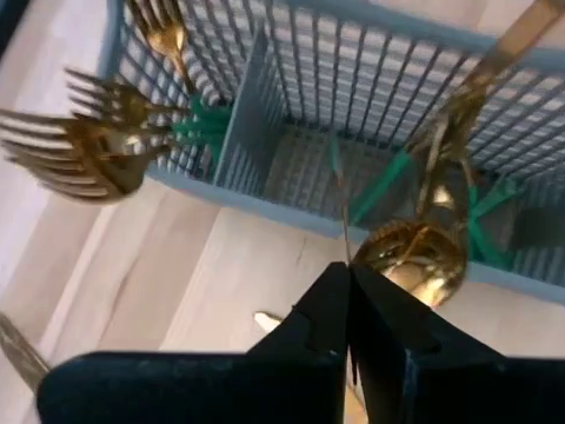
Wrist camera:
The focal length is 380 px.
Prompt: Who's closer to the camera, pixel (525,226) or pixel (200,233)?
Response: pixel (525,226)

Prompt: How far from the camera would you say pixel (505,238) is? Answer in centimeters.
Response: 27.9

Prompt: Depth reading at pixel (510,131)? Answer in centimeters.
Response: 21.9

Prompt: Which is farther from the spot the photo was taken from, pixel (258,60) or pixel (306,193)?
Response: pixel (306,193)

